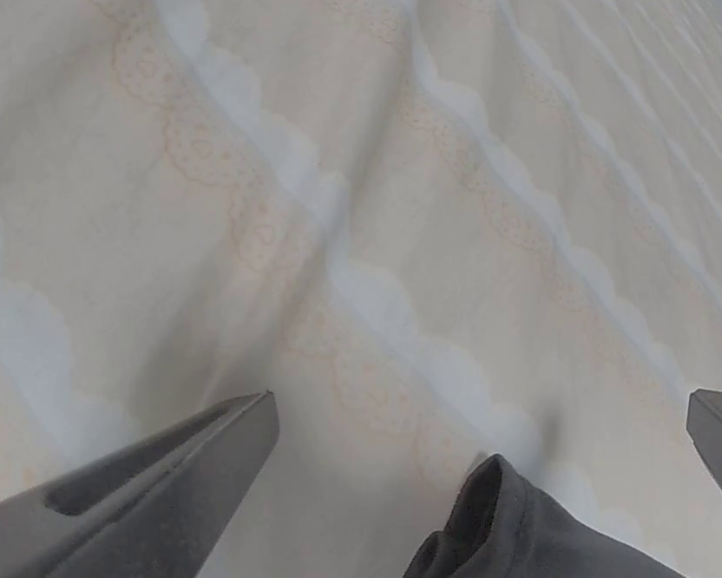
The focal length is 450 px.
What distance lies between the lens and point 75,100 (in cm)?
10.3

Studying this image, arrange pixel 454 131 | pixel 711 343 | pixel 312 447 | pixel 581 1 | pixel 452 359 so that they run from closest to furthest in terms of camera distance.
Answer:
pixel 312 447
pixel 452 359
pixel 454 131
pixel 711 343
pixel 581 1

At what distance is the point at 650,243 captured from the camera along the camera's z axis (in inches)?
7.54

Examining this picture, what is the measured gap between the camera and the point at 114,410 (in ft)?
0.307

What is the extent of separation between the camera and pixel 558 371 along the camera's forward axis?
0.477ft

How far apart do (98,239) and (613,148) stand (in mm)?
227

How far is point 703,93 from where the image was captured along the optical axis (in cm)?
30.7

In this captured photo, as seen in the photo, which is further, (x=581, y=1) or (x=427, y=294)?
(x=581, y=1)

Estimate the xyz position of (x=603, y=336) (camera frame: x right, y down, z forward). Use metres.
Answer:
(0.091, 0.022, 0.159)

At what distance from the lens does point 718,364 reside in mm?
190

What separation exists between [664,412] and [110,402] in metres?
0.191

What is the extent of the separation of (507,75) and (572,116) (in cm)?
4.4

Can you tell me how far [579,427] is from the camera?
14.2 cm

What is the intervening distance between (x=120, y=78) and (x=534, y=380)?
0.494ft

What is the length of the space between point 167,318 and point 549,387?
4.50 inches

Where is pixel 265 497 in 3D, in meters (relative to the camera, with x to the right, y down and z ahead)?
(-0.022, 0.046, 0.101)

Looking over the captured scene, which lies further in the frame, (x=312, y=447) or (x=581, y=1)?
(x=581, y=1)

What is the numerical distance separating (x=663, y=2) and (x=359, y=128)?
0.476 m

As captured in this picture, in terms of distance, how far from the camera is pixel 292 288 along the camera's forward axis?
0.116 meters

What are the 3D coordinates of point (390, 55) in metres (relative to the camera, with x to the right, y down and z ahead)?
(0.008, -0.082, 0.147)

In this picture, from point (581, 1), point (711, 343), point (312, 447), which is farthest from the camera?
point (581, 1)

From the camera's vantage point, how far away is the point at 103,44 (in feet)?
0.355

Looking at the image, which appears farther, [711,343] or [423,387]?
[711,343]
